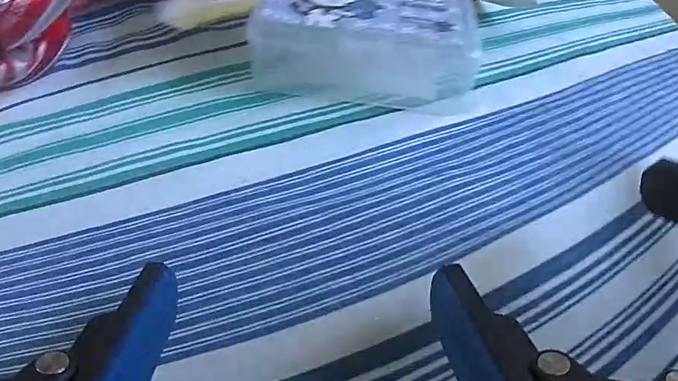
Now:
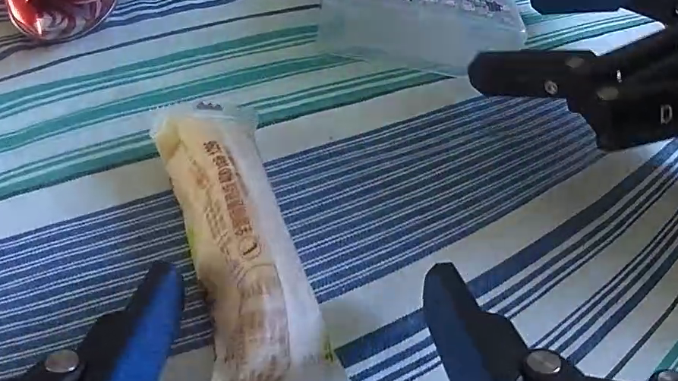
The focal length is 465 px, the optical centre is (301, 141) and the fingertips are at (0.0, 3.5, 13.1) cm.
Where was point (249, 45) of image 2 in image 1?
[185, 85]
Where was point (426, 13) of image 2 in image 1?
[355, 40]
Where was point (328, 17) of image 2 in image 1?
[256, 52]
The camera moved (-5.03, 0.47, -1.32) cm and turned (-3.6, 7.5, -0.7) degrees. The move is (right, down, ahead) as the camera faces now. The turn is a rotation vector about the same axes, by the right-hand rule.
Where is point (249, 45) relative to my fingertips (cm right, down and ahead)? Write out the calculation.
Match in image 1: (185, 85)
Lens distortion: small
Without the rotation = (185, 85) rotated by (3.6, -7.5, 0.7) degrees = (117, 50)
Disparity in x = 117 − 249 = -132 px
Pixels from centre = 117 − 301 = -184 px
Depth = (focal length × move right − pixels from centre × move ahead) / disparity = (465 × (-5.03) − (-184) × (-1.32)) / (-132) = (-2338.95 − 242.88) / (-132) = -2581.83 / (-132) = 19.6 cm
Right of the camera = (x − centre x) × depth / focal length = (249 − 301) × 19.6 / 465 = -2.2 cm
Down from the camera = (y − centre y) × depth / focal length = (45 − 141) × 19.6 / 465 = -4.0 cm
From the fingertips = (right, down, depth) − fingertips = (-2.2, -4.0, 19.6) − (0.0, 3.5, 13.1) = (-2.2, -7.5, 6.5) cm
Between the fingers? no
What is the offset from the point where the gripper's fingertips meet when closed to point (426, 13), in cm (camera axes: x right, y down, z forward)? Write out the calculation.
Match in image 1: (355, 40)
Lens distortion: small
Without the rotation = (355, 40) rotated by (3.6, -7.5, 0.7) degrees = (296, 10)
Disparity in x = 296 − 426 = -130 px
Pixels from centre = 296 − 301 = -5 px
Depth = (focal length × move right − pixels from centre × move ahead) / disparity = (465 × (-5.03) − (-5) × (-1.32)) / (-130) = (-2338.95 − 6.6) / (-130) = -2345.55 / (-130) = 18.0 cm
Right of the camera ≈ 5.1 cm
Down from the camera ≈ -5.3 cm
From the fingertips = (right, down, depth) − fingertips = (5.1, -5.3, 18.0) − (0.0, 3.5, 13.1) = (5.1, -8.8, 4.9) cm
Between the fingers? no
